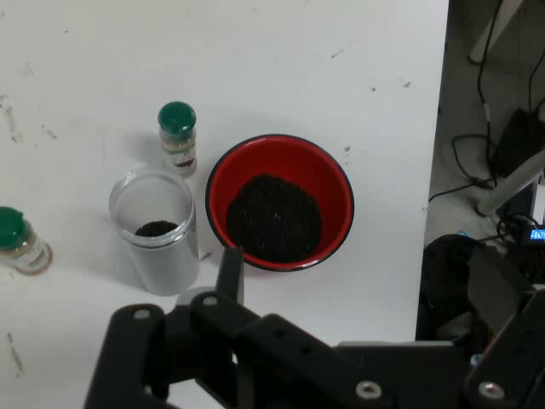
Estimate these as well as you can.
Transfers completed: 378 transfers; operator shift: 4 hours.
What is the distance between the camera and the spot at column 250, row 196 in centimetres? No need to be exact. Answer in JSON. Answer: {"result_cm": 57}
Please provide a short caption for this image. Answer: Red bowl, clear container and green-capped bottles
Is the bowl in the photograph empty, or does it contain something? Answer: It contains dark material
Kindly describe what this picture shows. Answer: A white table holds a red bowl of dark material, a clear cylindrical container with some dark contents, and two small bottles with green caps, with black gripper parts in the foreground.
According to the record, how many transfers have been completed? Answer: The record states that 378 transfers have been completed.
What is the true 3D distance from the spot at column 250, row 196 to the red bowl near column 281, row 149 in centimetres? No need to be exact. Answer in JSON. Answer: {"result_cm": 6}
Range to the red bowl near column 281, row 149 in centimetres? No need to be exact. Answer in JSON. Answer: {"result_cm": 57}
